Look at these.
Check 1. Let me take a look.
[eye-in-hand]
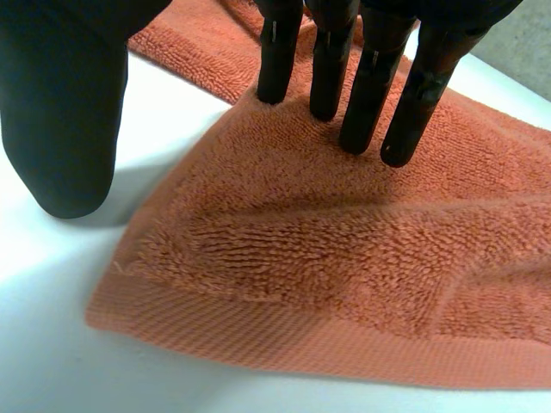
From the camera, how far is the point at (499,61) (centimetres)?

62.6

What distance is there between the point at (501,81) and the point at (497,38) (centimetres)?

13.2

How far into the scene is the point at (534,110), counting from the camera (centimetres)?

46.9

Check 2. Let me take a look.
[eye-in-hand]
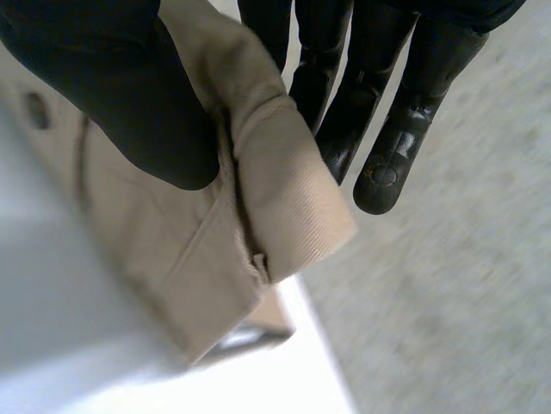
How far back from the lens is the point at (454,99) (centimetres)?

51.7

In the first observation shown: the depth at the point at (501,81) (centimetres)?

54.6

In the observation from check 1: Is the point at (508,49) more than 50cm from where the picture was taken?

Yes.

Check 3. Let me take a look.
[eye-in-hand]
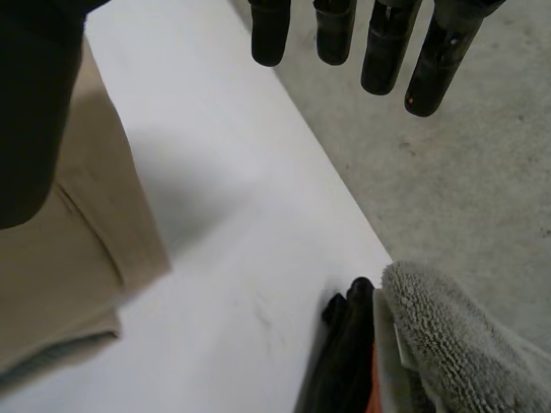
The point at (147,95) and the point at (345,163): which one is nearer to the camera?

point at (147,95)

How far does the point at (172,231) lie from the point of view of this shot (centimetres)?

25.1

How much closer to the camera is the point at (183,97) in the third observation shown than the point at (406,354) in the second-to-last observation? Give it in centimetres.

16.0

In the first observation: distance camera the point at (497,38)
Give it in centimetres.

61.6

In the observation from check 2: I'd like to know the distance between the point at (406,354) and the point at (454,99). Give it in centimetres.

39.3

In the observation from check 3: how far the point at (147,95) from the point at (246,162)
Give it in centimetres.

11.6

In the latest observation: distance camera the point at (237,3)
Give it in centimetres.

59.6

